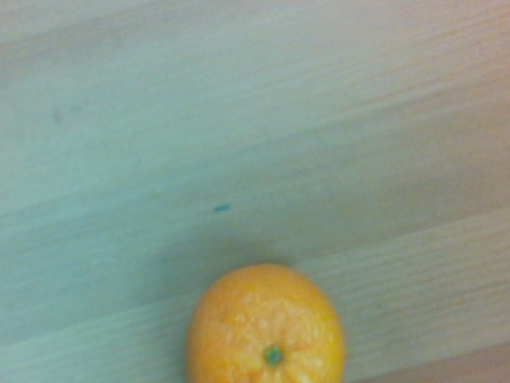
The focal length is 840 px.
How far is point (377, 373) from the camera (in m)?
0.295
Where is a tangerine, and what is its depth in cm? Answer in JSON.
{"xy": [267, 355], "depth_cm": 25.2}
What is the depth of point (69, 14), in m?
0.303
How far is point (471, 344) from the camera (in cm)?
29.6
